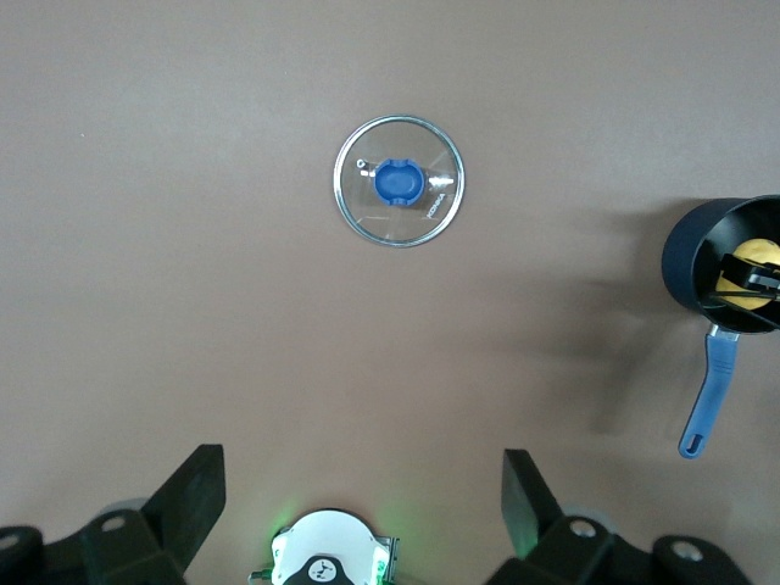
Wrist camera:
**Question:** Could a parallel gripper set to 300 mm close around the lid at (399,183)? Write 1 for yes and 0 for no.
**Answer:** 1

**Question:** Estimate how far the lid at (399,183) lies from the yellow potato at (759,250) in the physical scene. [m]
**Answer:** Approx. 0.444 m.

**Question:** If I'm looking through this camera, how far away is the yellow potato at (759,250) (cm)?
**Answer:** Approx. 56.6 cm.

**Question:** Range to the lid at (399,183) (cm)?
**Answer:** Approx. 57.5 cm.

